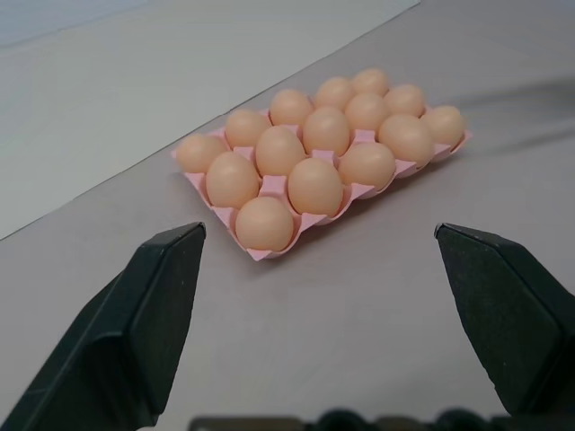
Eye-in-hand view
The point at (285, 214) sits 23.6 cm from the camera.
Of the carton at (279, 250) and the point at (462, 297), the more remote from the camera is the carton at (279, 250).
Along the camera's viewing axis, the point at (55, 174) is 30.6 cm out.
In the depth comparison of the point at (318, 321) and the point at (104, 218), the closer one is the point at (318, 321).
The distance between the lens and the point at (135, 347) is 6.0 cm.
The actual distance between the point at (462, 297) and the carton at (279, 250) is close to 15.2 cm.
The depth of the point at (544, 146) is 31.9 cm.
